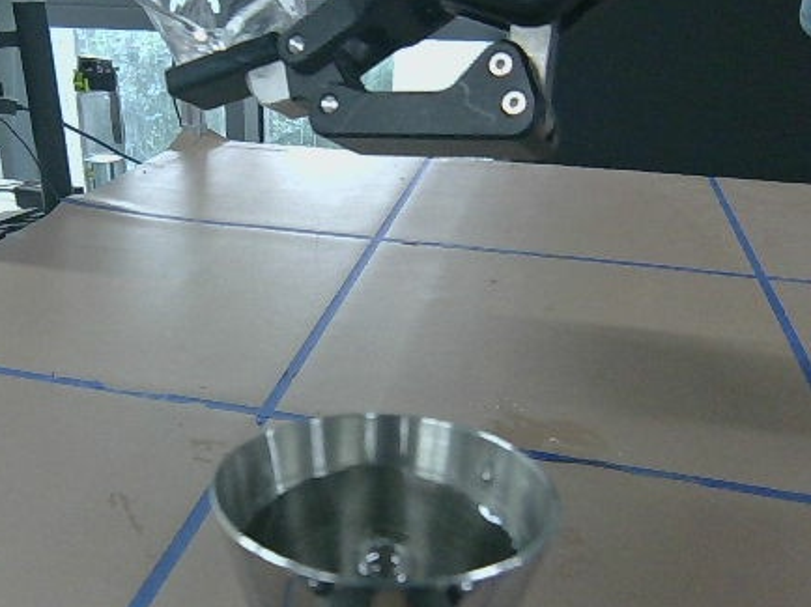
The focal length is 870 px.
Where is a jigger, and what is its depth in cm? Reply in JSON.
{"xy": [389, 536], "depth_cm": 17.7}
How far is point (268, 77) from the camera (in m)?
0.245
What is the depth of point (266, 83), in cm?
24.5
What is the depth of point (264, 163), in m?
1.271
